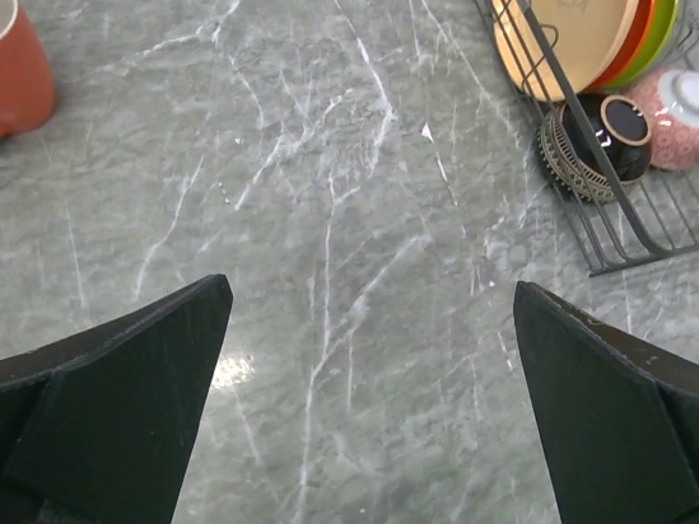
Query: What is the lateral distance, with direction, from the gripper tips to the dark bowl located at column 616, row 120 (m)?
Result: 0.203 m right to line up with the dark bowl located at column 616, row 120.
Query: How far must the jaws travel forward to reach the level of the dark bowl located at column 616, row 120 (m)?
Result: 0.277 m or so.
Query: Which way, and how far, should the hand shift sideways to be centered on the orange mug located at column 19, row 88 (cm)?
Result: Around 26.3 cm left.
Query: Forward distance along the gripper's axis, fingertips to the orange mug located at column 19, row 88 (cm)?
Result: It's 21.9 cm.
